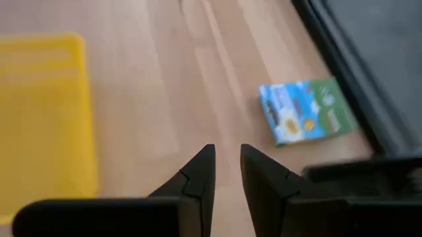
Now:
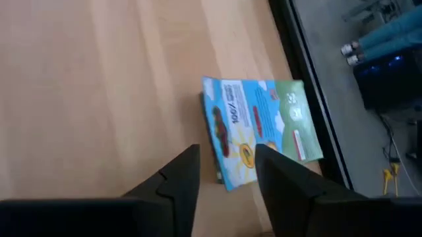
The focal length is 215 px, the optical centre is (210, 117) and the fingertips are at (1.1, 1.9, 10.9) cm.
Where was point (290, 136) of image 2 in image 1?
[324, 115]
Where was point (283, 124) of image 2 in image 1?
[318, 107]
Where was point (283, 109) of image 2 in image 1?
[318, 97]
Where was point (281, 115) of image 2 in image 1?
[316, 101]
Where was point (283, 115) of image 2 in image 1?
[318, 101]
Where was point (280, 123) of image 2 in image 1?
[315, 106]
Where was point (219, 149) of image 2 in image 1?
[272, 122]
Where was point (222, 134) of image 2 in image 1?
[274, 115]
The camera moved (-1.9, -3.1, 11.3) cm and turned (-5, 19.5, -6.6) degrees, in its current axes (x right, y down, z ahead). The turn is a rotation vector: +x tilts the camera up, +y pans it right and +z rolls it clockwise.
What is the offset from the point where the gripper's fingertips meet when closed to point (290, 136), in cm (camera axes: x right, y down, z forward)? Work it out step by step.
Match in image 1: (324, 115)
Lens distortion: small
Corrected for the turn = (324, 115) rotated by (5, -19.5, 6.6) degrees = (243, 105)
Parallax in x = 243 − 290 = -47 px
Pixels from centre = 243 − 210 = 33 px
Depth = (focal length × move right − pixels from centre × move ahead) ÷ parallax = (215 × (-1.9) − 33 × 11.3) ÷ (-47) = (-408.5 − 372.9) ÷ (-47) = -781.4 ÷ (-47) = 16.6 cm
Right of the camera = (x − centre x) × depth ÷ focal length = (290 − 210) × 16.6 ÷ 215 = 6.2 cm
Down from the camera = (y − centre y) × depth ÷ focal length = (136 − 117) × 16.6 ÷ 215 = 1.5 cm
From the fingertips = (right, down, depth) − fingertips = (6.2, 1.5, 16.6) − (1.1, 1.9, 10.9) = (5.1, -0.4, 5.7) cm
If I closed now, would that point be between the fingertips? no
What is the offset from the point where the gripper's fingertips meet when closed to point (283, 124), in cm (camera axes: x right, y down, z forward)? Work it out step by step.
Match in image 1: (318, 107)
Lens distortion: small
Corrected for the turn = (318, 107) rotated by (5, -19.5, 6.6) degrees = (239, 97)
Parallax in x = 239 − 283 = -44 px
Pixels from centre = 239 − 210 = 29 px
Depth = (focal length × move right − pixels from centre × move ahead) ÷ parallax = (215 × (-1.9) − 29 × 11.3) ÷ (-44) = (-408.5 − 327.7) ÷ (-44) = -736.2 ÷ (-44) = 16.7 cm
Right of the camera = (x − centre x) × depth ÷ focal length = (283 − 210) × 16.7 ÷ 215 = 5.7 cm
Down from the camera = (y − centre y) × depth ÷ focal length = (124 − 117) × 16.7 ÷ 215 = 0.5 cm
From the fingertips = (right, down, depth) − fingertips = (5.7, 0.5, 16.7) − (1.1, 1.9, 10.9) = (4.6, -1.4, 5.8) cm
If I closed now, would that point be between the fingertips? no
